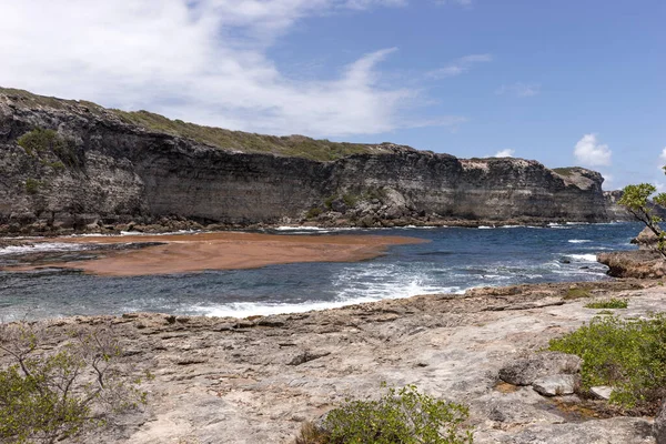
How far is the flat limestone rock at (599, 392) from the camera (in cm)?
741.8
